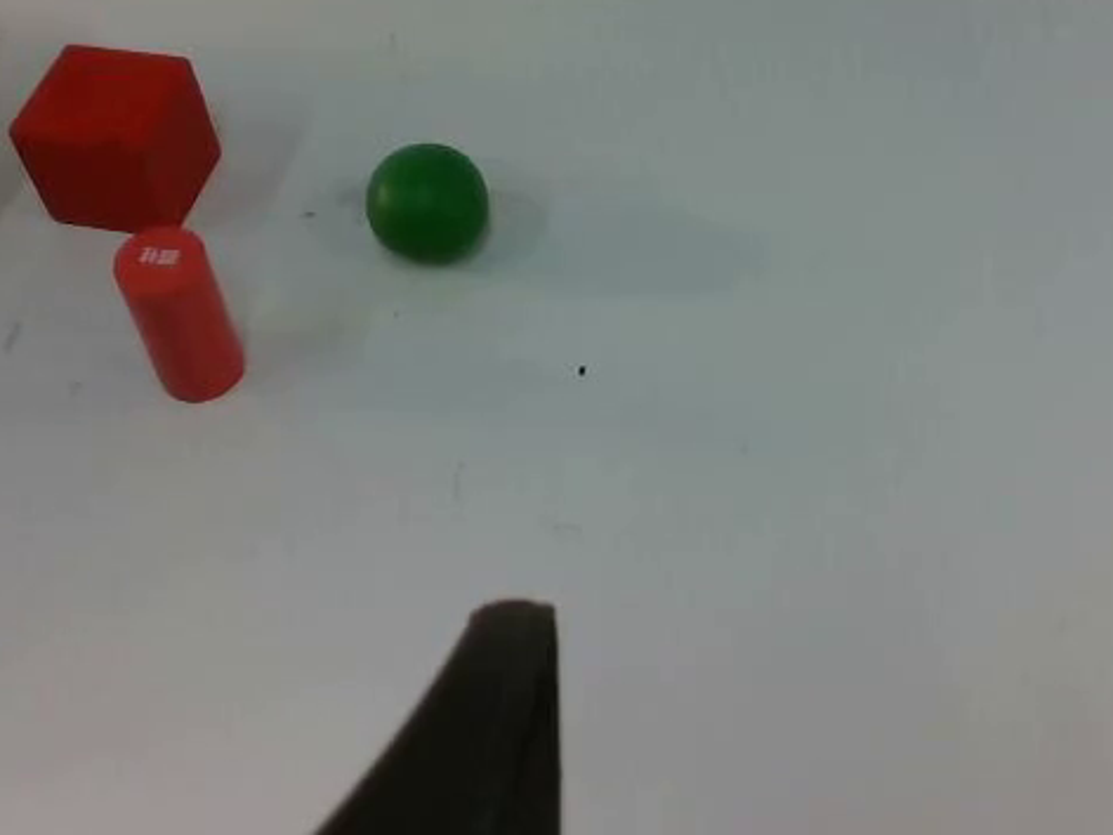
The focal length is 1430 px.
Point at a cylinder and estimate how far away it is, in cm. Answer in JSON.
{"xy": [166, 281], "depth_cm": 44.9}
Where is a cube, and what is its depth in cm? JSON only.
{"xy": [114, 137], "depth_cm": 50.7}
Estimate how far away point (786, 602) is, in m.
0.44
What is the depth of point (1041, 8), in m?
0.62
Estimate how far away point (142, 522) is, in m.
0.46
